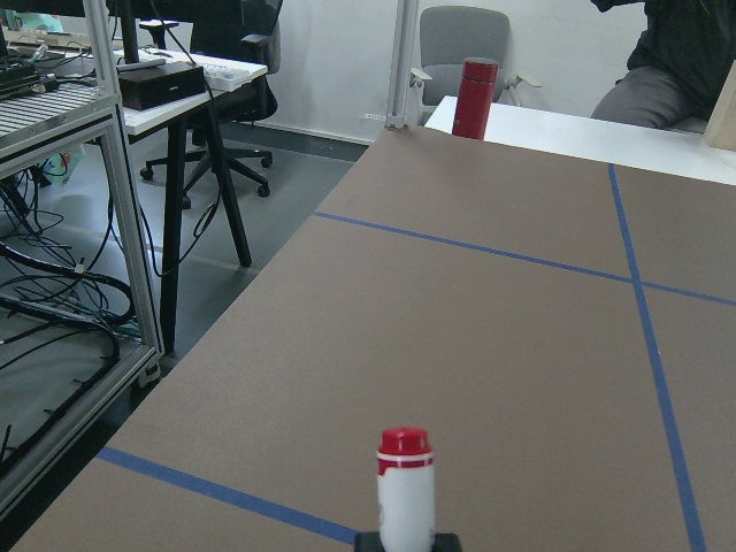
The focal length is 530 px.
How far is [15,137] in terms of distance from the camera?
0.863 meters

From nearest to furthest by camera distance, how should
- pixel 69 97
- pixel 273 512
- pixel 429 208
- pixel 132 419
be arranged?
pixel 273 512 < pixel 132 419 < pixel 429 208 < pixel 69 97

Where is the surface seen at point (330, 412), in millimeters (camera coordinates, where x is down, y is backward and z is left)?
(107, -426, 30)

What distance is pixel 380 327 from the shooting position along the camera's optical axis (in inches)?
20.33

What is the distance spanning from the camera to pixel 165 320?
5.237ft

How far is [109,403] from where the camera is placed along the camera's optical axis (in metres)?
1.337

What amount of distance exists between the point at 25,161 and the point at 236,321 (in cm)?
63.5

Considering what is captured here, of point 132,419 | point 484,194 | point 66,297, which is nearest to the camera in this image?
point 132,419

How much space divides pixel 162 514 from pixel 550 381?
0.327 metres

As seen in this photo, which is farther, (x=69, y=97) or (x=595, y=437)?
(x=69, y=97)

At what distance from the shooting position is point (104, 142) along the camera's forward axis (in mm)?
1090

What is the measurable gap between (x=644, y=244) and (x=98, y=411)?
1.241 m

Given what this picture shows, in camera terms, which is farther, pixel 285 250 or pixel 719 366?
pixel 285 250

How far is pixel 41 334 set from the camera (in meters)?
1.483

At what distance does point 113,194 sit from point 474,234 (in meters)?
0.878

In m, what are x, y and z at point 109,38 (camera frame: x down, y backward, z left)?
(-0.441, -0.978, 0.475)

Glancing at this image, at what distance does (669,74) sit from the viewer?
157.5 centimetres

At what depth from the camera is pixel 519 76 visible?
8.160 feet

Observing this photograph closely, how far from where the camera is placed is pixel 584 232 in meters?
0.709

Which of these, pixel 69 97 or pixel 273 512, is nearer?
pixel 273 512

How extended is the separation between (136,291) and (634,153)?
1.289 meters

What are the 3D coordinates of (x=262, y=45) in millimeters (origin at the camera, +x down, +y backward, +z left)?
(-972, -2226, 439)

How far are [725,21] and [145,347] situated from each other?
1.798m
